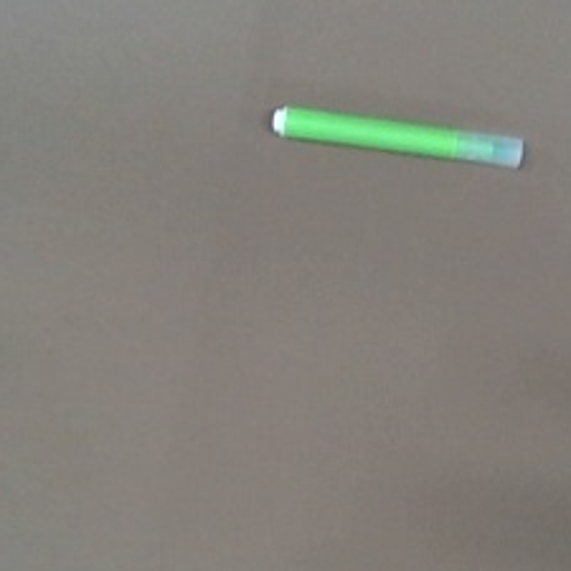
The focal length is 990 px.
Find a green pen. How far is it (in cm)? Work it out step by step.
Pixel: (295, 123)
Edges: (272, 119), (521, 153)
Span in the image = sqrt((521 - 272)^2 + (153 - 119)^2) = 251 px
True span ≈ 13.4 cm
Depth = focal length * true span / span in the image = 990 * 13.4 / 251 = 52.9 cm
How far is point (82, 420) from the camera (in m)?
0.573
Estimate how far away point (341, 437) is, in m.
0.570
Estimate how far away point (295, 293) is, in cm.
55.1
